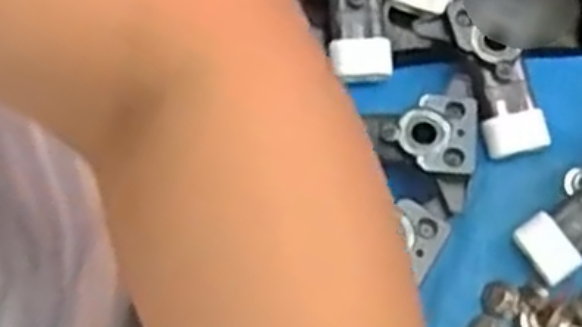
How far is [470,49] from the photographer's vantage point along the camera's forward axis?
417mm

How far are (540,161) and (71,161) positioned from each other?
0.19 metres

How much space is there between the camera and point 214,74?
257 millimetres

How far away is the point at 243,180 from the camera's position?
0.26 m

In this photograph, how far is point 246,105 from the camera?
0.855ft

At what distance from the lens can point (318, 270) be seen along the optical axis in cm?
27.2

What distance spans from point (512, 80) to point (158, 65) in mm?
210

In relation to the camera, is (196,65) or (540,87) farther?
(540,87)

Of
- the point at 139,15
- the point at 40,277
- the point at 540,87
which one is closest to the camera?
the point at 139,15

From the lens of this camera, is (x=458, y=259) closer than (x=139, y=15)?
No

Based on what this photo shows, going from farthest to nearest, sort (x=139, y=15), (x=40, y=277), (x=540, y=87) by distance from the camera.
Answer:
1. (x=540, y=87)
2. (x=40, y=277)
3. (x=139, y=15)

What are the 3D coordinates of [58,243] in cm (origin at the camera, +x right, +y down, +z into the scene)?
(-8.6, 3.0, 38.5)

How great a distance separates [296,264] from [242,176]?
0.03m

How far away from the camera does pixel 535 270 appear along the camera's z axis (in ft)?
1.33

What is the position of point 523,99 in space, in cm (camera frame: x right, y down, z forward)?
(9.7, -2.7, 42.7)

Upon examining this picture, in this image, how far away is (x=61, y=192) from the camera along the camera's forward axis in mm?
379

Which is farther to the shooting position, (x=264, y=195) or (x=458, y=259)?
(x=458, y=259)

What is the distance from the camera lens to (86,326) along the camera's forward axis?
40.3cm

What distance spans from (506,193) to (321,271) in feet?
0.54

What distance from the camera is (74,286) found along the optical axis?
39.4 cm

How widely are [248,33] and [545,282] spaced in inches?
7.80

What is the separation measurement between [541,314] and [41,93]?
0.742ft

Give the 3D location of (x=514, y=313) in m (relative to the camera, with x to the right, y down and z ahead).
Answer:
(0.087, 0.058, 0.403)
